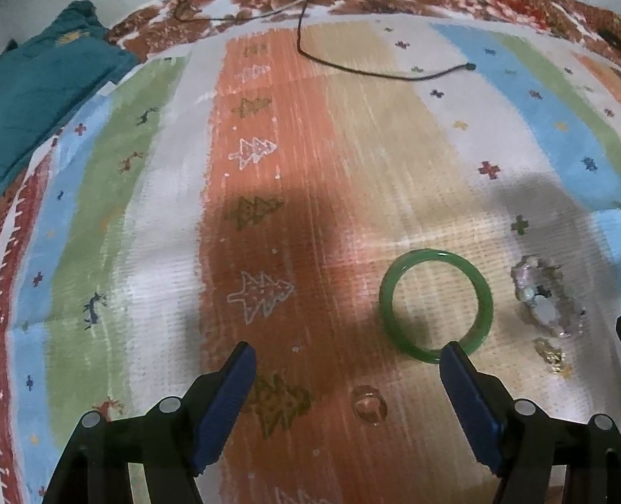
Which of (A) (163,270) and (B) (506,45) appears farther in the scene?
(B) (506,45)

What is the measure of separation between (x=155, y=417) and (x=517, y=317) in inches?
7.90

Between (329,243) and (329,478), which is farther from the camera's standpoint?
(329,243)

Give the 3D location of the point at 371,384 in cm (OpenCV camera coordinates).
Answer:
(3.3, 7.4, 15.4)

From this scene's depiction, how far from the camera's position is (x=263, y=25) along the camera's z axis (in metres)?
0.383

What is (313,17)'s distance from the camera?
38.2 cm

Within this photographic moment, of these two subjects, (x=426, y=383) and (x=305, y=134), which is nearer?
(x=426, y=383)

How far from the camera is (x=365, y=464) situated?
132 mm

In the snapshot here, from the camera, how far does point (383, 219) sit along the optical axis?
20.1cm

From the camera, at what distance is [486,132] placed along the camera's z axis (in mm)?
230

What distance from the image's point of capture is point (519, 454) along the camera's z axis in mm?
45

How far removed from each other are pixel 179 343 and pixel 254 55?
1.147 ft

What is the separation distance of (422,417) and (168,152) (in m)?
0.302

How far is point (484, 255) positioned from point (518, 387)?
92 mm

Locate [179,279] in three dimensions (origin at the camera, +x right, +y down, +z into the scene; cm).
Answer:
(-9.2, 1.8, 19.5)

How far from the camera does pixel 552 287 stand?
0.160 m

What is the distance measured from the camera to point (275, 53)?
324mm

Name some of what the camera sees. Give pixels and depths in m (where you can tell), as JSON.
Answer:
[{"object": "small clear ring", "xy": [368, 405]}, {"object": "striped cloth", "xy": [292, 153], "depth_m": 0.238}, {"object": "pale beaded bracelet", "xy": [549, 302]}, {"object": "green bangle", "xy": [435, 305]}, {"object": "teal garment", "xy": [43, 95]}, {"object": "black cable", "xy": [381, 75]}]
